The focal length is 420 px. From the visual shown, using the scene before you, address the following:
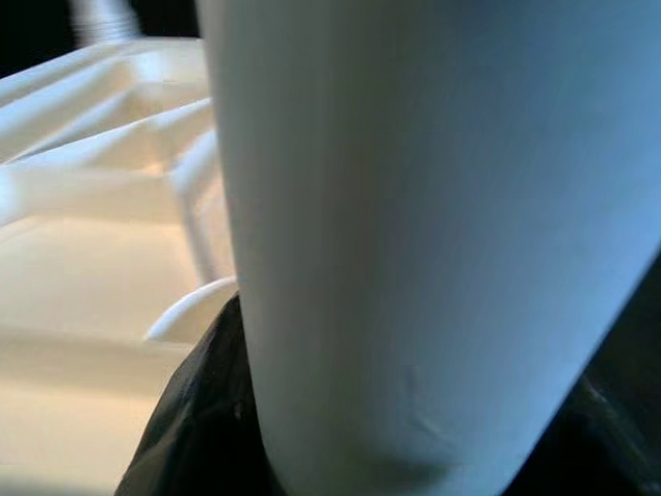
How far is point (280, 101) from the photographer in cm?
4.4

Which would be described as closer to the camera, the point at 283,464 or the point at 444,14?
the point at 444,14

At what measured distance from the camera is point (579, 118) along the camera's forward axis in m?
0.041

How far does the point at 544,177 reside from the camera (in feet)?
0.142

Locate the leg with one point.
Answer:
[433,237]

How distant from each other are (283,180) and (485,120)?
0.022m

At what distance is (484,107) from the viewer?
39 mm

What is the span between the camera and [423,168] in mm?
42

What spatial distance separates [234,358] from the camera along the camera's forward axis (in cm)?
6.3

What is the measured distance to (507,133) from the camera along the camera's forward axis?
40 mm

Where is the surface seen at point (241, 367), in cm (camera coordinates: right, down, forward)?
(-1.3, 1.8, 6.2)

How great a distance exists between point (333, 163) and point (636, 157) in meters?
0.033

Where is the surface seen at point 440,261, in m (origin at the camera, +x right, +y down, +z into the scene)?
(0.012, 0.002, 0.047)

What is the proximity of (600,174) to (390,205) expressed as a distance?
23mm

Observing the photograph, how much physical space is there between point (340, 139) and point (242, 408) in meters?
0.040

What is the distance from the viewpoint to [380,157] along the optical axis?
0.042 m
